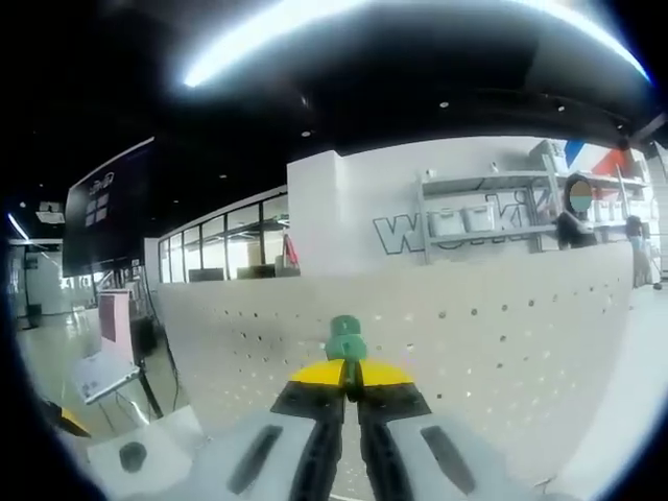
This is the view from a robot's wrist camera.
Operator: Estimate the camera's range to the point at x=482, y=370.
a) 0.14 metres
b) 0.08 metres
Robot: a) 0.14 metres
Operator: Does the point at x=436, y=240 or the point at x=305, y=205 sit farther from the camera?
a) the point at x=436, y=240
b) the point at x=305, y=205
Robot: b) the point at x=305, y=205
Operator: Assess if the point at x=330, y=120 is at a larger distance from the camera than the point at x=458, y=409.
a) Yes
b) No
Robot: a) Yes
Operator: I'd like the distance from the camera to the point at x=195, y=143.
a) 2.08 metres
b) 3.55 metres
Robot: a) 2.08 metres
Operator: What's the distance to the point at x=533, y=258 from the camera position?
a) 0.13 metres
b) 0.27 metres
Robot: a) 0.13 metres
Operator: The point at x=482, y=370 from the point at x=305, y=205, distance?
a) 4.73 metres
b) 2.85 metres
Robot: b) 2.85 metres
